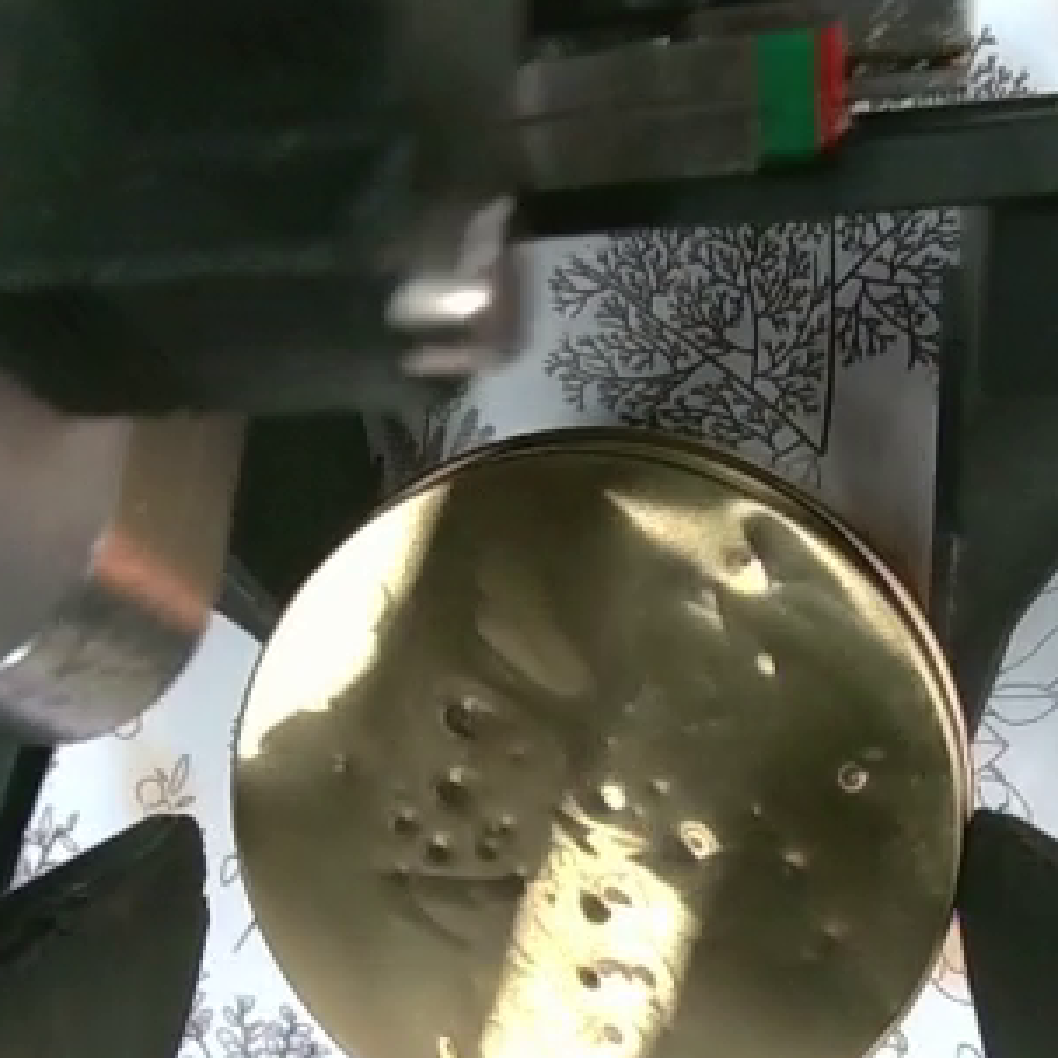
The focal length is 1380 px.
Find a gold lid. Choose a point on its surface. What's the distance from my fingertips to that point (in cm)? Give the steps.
Where the fingertips would meet: at (578, 848), depth ≈ 14.9 cm
Gold lid: at (602, 769), depth ≈ 14.8 cm
Forward = object depth − fingertip depth = 14.8 − 14.9 = -0.1 cm
Right of the fingertips ≈ 0.3 cm
Down from the fingertips ≈ -0.9 cm
Total distance = √(forward² + right² + down²) = √((-0.1)² + 0.3² + (-0.9)²) = 1.0 cm
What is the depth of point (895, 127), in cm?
8.4
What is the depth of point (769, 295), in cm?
20.1
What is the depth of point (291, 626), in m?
0.151
